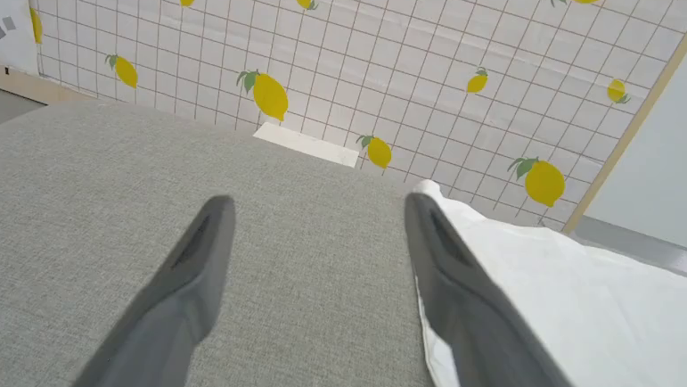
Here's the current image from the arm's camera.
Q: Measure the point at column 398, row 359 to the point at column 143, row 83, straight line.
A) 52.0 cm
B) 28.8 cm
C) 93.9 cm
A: C
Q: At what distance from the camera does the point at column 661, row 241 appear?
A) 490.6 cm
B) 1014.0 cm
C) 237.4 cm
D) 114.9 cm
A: D
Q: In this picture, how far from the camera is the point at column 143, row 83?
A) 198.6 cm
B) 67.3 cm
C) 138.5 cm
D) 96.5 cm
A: D
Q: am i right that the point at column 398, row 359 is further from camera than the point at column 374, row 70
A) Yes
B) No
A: B
